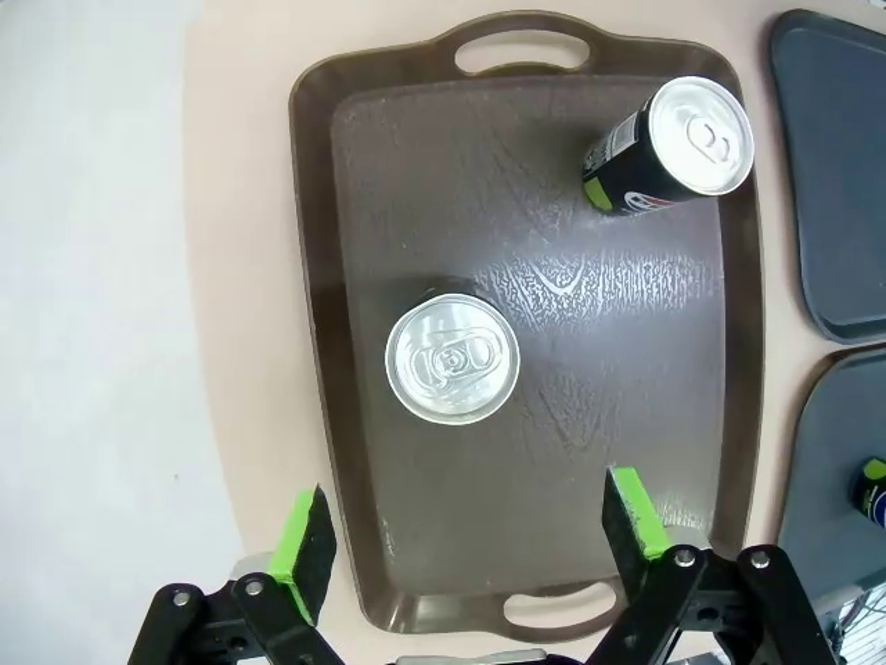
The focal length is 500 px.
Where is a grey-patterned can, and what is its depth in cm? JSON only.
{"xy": [453, 356], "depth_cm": 19.3}
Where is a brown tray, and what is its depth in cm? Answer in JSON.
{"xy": [555, 345], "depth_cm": 31.1}
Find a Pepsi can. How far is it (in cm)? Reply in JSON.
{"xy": [672, 147], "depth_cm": 17.7}
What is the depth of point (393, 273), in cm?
30.6
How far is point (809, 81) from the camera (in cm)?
27.3
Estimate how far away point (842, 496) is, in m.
0.328
